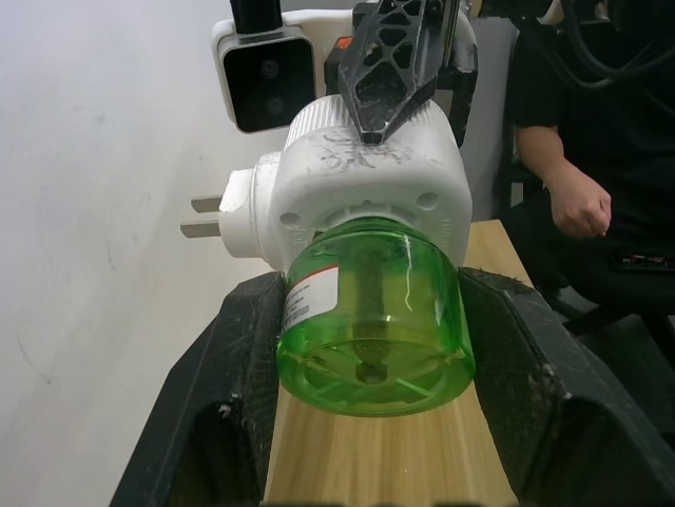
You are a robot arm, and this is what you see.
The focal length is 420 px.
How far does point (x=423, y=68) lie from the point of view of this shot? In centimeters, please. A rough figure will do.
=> 11 cm
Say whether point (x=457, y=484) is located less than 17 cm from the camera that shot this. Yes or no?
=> no
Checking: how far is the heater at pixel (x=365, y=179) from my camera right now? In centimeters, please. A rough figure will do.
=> 10 cm
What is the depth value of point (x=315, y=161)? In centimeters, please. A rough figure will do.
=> 10 cm
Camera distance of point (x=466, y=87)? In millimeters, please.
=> 141 mm
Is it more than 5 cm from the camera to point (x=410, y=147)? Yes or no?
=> yes
